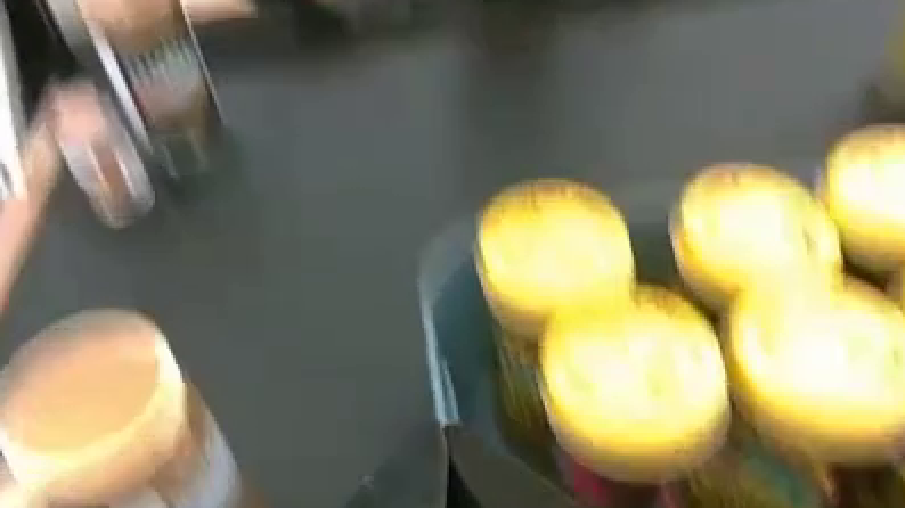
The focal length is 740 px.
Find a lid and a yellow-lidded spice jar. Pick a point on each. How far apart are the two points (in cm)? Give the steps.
Lid: pixel (634, 386), depth: about 20.3 cm
Yellow-lidded spice jar: pixel (552, 247), depth: about 24.1 cm
Offset in the image plane: about 4.4 cm
Depth offset = 24.1 - 20.3 = 3.8 cm
Total distance = sqrt(offset in the image plane^2 + depth offset^2) = sqrt(4.4^2 + 3.8^2) = 5.8 cm
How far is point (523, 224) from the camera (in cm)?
25.0
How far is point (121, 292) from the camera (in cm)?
41.9
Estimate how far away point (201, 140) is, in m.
0.49
